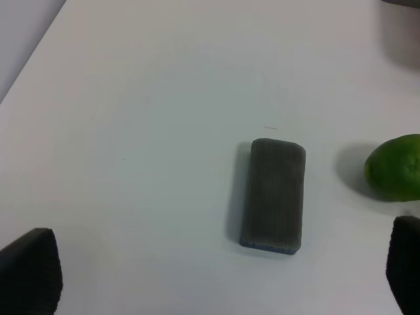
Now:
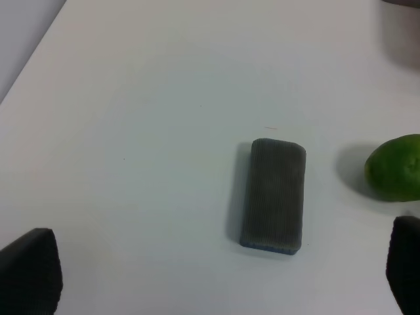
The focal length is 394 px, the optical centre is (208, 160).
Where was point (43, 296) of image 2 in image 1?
on the gripper
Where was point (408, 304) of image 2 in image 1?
on the gripper
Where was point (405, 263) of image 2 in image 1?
on the gripper
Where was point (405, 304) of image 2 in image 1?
on the gripper
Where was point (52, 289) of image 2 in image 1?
on the gripper
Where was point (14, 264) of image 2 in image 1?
on the gripper
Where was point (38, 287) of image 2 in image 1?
on the gripper
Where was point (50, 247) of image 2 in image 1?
on the gripper
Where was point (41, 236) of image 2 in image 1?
on the gripper
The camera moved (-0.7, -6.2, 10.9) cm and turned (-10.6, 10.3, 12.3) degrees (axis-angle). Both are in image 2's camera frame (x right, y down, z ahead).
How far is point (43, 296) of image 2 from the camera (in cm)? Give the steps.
Same point in image 1: it moves with the camera, so can't triangulate
Estimated depth ≈ 11.2 cm
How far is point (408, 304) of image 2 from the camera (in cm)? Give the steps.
Same point in image 1: it moves with the camera, so can't triangulate
Estimated depth ≈ 11.1 cm
